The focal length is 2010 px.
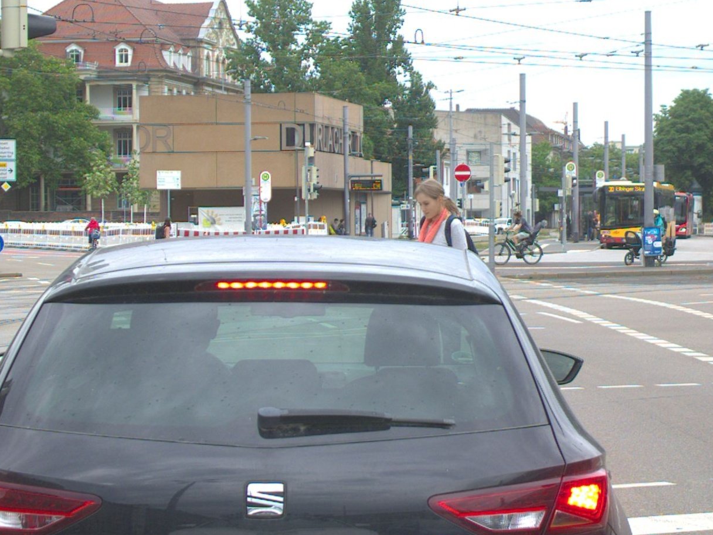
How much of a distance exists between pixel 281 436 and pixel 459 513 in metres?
0.42

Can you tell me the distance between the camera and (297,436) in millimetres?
4252

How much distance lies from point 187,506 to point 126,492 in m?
0.13

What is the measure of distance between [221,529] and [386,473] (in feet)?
1.25

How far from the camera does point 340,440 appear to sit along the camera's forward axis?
4309 millimetres

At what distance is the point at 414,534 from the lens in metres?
4.24

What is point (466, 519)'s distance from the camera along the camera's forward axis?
424 centimetres

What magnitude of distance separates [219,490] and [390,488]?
1.20 feet

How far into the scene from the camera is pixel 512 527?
4.27 meters

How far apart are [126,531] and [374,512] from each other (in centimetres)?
52

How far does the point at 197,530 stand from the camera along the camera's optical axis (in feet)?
14.0

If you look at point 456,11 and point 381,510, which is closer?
point 381,510

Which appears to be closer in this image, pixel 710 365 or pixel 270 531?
pixel 270 531

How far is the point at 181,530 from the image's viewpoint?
4246 millimetres

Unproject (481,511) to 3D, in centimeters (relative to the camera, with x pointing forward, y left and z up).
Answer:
(425, -26, -51)

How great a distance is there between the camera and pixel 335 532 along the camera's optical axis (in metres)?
4.22

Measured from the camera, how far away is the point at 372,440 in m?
4.33

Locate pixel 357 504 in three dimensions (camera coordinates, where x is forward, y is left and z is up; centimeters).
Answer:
(423, 0, -49)

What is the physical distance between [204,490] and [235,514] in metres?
0.08

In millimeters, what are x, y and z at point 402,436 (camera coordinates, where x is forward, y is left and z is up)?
(4382, -100, -365)

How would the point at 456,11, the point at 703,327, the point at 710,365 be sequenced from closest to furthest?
1. the point at 710,365
2. the point at 703,327
3. the point at 456,11

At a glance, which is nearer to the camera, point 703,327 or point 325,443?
point 325,443

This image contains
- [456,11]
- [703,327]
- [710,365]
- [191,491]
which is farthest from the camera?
[456,11]
